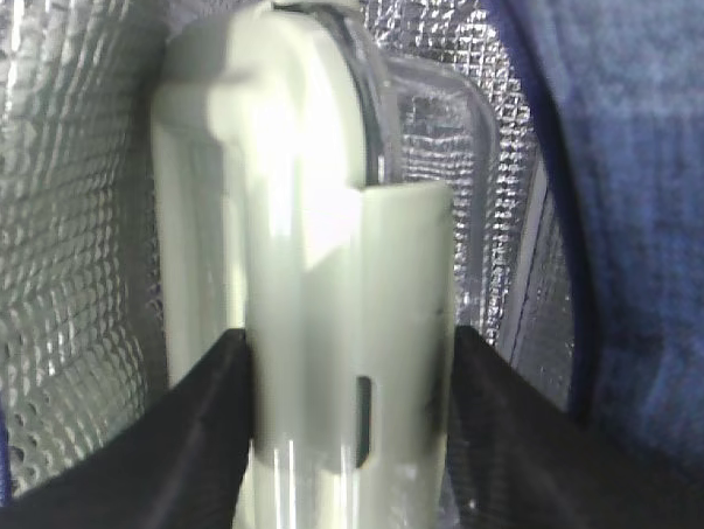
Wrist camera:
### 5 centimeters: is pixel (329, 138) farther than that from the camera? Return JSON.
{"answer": true}

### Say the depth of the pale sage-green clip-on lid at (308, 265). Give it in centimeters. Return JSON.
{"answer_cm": 9.6}

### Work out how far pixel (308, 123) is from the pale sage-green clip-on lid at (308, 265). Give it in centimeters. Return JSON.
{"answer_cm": 2.3}

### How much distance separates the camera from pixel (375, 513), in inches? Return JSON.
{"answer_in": 4.1}

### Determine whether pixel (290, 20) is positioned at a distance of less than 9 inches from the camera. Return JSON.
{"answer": true}

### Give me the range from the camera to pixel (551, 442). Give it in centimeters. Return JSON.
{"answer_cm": 7.8}

